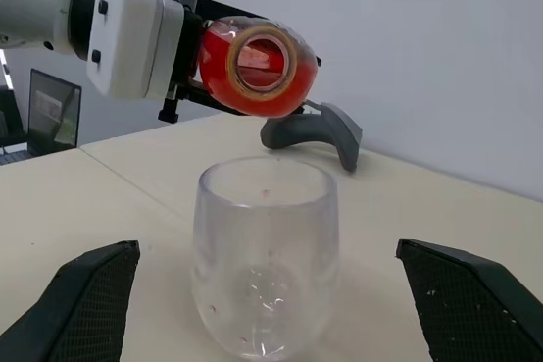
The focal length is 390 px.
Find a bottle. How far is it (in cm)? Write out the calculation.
Location: (258, 68)
Opposite edges: (201, 48), (312, 85)
Span in the image = √((312 - 201)² + (85 - 48)²) = 117 px
True span ≈ 5.6 cm
Depth = focal length × true span / span in the image = 390 × 5.6 / 117 = 18.7 cm
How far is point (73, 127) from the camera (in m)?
0.85
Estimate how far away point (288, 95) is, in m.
0.18
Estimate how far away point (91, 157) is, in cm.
62.2
